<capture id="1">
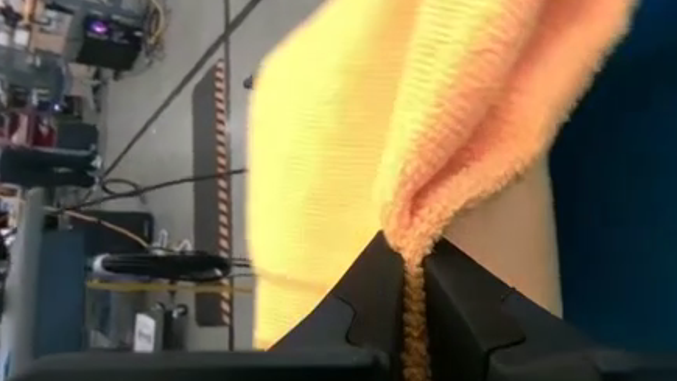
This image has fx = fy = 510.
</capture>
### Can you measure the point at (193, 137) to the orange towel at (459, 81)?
about 309 cm

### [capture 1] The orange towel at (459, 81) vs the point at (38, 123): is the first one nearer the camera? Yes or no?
yes

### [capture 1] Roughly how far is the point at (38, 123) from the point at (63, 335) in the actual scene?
about 516 cm

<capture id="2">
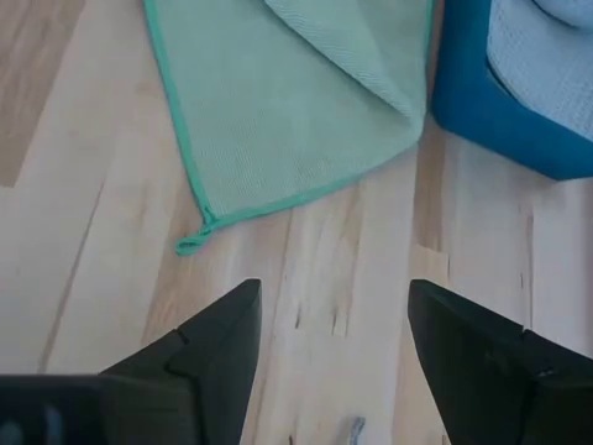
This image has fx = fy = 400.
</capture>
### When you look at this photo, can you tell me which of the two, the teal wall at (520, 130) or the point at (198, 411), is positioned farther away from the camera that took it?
the teal wall at (520, 130)

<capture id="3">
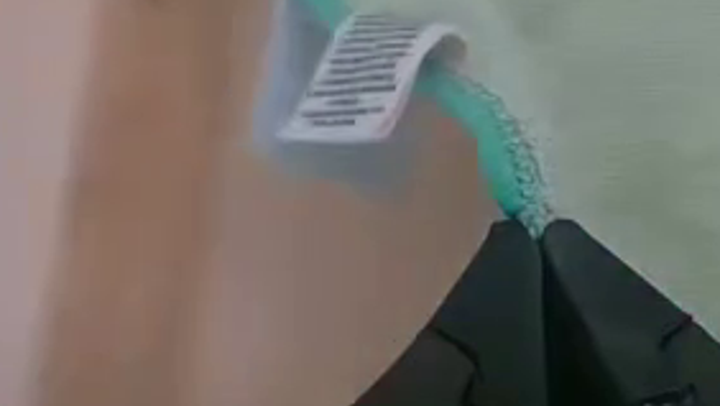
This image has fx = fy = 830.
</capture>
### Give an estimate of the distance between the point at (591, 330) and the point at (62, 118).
about 19 cm

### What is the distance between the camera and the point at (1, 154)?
about 23 cm

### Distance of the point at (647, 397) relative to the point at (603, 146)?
about 17 cm

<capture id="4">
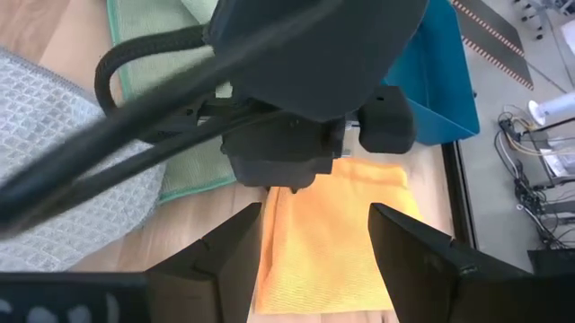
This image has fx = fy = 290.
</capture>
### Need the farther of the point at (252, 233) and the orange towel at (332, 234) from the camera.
the orange towel at (332, 234)

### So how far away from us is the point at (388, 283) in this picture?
about 9 cm

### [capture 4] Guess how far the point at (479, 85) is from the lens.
about 264 cm

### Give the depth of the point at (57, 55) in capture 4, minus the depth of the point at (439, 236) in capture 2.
-10 cm

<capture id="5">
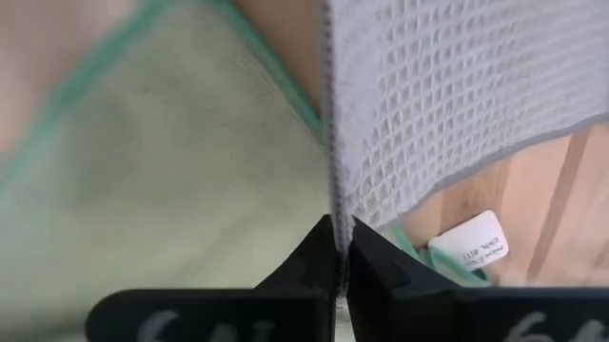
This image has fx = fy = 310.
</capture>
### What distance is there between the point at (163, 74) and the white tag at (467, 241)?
about 20 cm

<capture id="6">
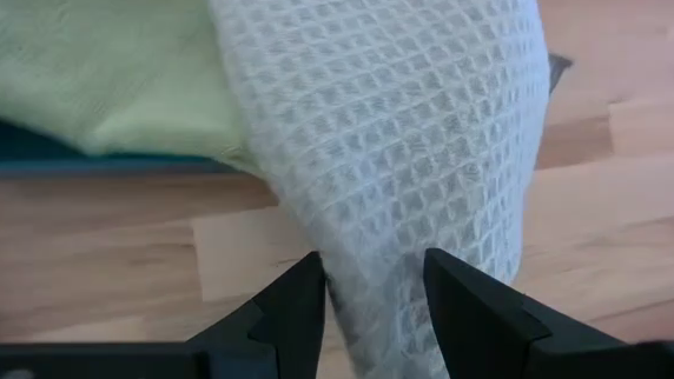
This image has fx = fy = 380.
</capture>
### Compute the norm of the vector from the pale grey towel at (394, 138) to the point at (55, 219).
about 17 cm

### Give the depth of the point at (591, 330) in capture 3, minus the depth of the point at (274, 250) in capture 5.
-9 cm

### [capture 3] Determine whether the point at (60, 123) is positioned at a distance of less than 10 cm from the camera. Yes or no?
no

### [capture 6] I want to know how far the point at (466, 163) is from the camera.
about 12 cm

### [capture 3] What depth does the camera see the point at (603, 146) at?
about 22 cm

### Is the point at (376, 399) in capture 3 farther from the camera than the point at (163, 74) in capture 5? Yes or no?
no

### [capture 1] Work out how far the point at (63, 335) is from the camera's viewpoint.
about 55 cm

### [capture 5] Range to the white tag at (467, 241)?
about 21 cm

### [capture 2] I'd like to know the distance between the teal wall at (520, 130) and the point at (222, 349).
about 33 cm

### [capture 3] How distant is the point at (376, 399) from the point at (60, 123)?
about 19 cm

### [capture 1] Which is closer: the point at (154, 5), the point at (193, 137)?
the point at (193, 137)

